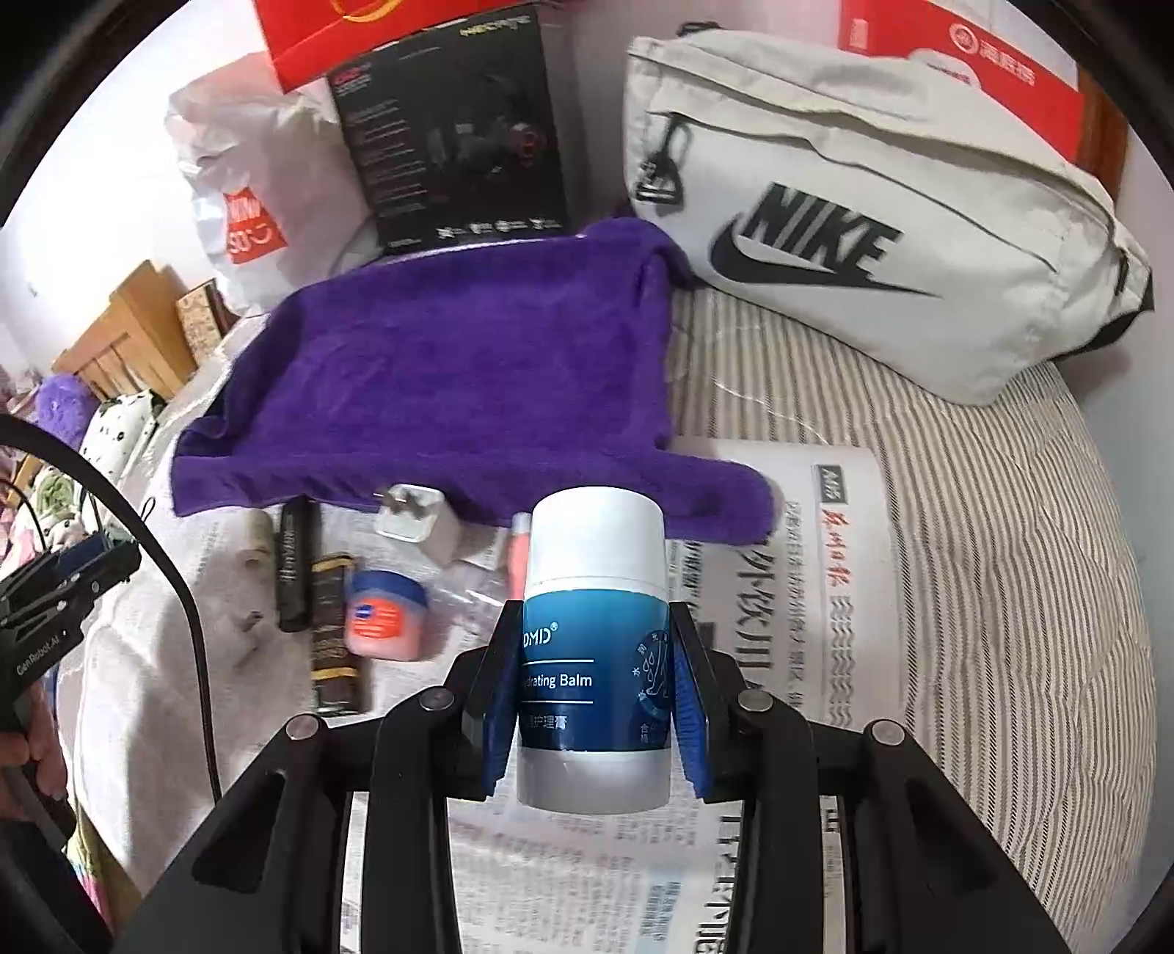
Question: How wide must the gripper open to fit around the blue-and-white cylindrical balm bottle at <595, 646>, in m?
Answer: around 0.033 metres

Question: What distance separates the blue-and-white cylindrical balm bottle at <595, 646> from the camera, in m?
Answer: around 0.090 metres

